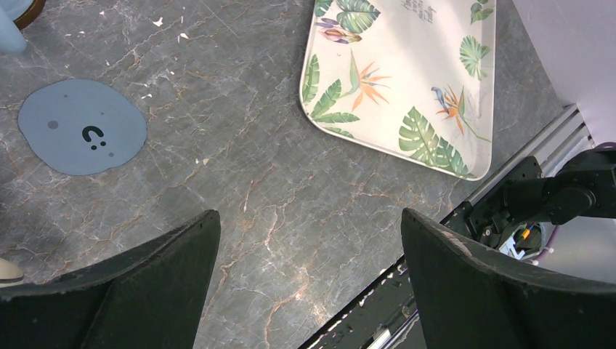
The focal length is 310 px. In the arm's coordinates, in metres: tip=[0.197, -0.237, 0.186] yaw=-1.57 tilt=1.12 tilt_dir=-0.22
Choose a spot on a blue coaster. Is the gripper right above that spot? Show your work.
Blue coaster: at (82, 123)
Where the gripper would land: (237, 226)
Offset right in the picture ≈ -0.135 m
Offset up in the picture ≈ 0.084 m
Picture right, in the arm's axes = (cos(yaw), sin(yaw)) = (cos(-1.57), sin(-1.57)) = (0.001, -1.000)
Picture up, in the arm's axes = (-sin(yaw), cos(yaw)) = (1.000, 0.001)
Move = offset right · picture right + offset up · picture up = -0.135 · (0.001, -1.000) + 0.084 · (1.000, 0.001) = (0.084, 0.135) m
New position = tip + move = (0.197, -0.237) + (0.084, 0.135) = (0.281, -0.102) m
Length of the move = √(0.084² + 0.135²) = 0.159 m
Lined up (within 0.02 m)? 0.159 ≥ 0.02, so no
